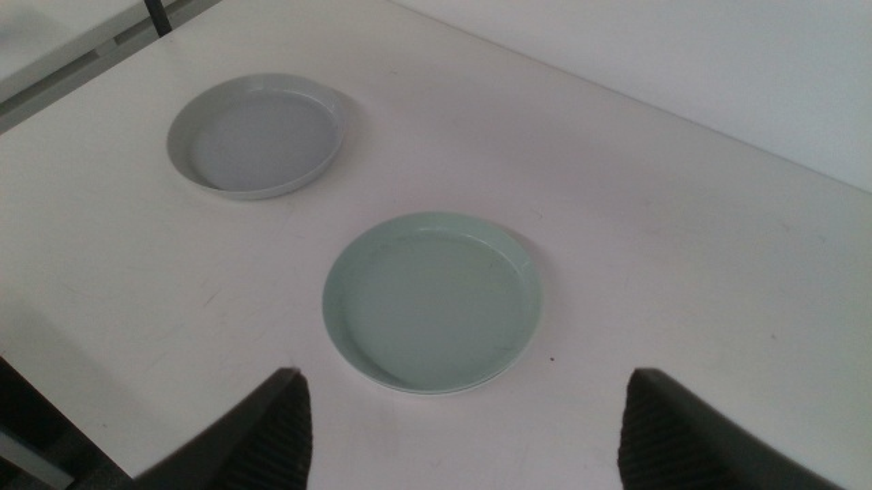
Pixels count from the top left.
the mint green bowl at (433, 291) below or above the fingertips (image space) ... above
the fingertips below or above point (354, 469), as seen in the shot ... above
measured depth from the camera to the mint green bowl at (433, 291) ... 53 cm
